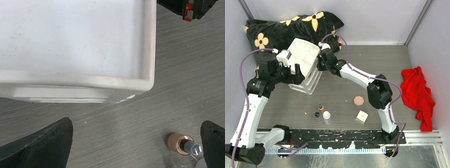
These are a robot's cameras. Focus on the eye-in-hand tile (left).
Is the fingertip distance to the tan bottle near <179, 142> shorter than 20 in?
(1) Yes (2) No

1

From the camera, how far is the large white stacked-drawer box near <52, 32>?
(1) 7.9 in (2) 4.6 in

1

In image terms, is the large white stacked-drawer box near <52, 32> left of the end effector?
(1) Yes (2) No

1

